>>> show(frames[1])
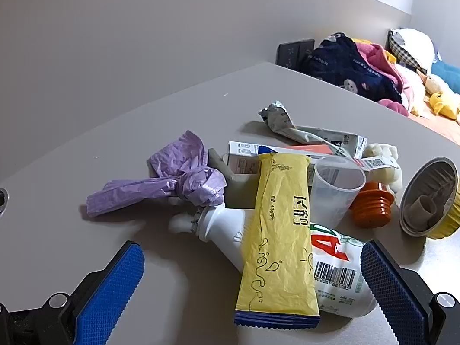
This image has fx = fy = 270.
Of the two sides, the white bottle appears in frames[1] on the right.
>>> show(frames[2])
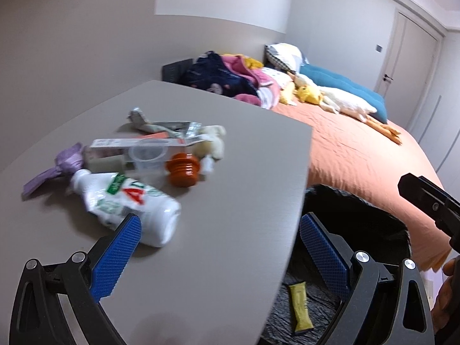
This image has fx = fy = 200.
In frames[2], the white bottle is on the left.
